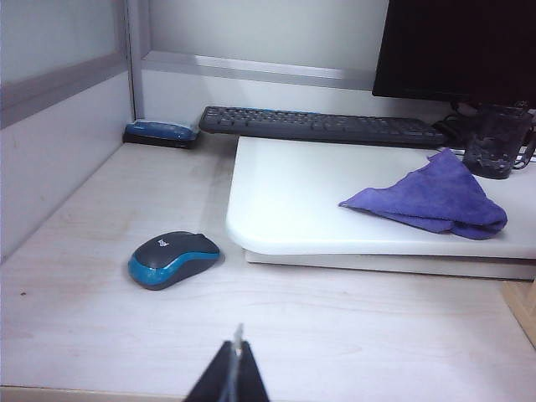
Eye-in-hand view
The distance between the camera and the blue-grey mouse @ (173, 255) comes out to 37.2 centimetres.
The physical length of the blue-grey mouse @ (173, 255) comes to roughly 8.8 centimetres.
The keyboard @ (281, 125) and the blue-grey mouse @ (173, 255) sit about 37.7 centimetres from each other.
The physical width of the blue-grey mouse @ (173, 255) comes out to 4.9 centimetres.
